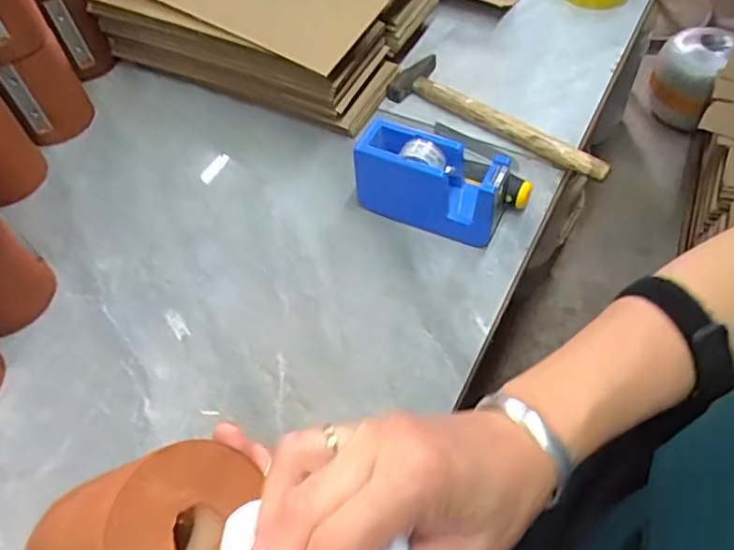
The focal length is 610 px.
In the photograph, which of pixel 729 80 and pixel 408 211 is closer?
pixel 408 211

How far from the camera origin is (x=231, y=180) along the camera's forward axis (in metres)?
0.605

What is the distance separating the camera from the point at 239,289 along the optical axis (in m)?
0.545

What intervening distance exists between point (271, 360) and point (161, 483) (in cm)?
22.8

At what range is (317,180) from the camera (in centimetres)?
59.5

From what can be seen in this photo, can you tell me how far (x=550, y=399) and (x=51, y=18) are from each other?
0.630 meters

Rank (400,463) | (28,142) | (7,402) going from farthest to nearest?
(28,142), (7,402), (400,463)

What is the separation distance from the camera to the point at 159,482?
27.2cm

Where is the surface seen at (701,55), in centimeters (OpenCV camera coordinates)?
(78.5, -51.4, 136.6)

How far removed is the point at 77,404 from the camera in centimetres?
49.2

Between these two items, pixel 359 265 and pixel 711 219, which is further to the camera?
pixel 711 219

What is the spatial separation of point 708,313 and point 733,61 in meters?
1.174

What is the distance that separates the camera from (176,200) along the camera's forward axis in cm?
60.0

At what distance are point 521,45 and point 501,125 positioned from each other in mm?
149

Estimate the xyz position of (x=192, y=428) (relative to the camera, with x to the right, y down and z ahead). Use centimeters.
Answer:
(-12.8, 11.4, 47.3)

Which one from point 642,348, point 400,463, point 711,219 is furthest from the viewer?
point 711,219

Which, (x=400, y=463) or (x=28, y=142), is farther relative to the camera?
(x=28, y=142)

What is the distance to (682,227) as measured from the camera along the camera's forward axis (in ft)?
4.375

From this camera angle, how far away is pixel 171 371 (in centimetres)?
50.0

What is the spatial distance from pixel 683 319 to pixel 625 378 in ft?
0.166

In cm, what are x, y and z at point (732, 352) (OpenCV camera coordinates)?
(19.6, 4.2, 31.8)

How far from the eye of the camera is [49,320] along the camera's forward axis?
539mm

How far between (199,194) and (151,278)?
0.315 feet
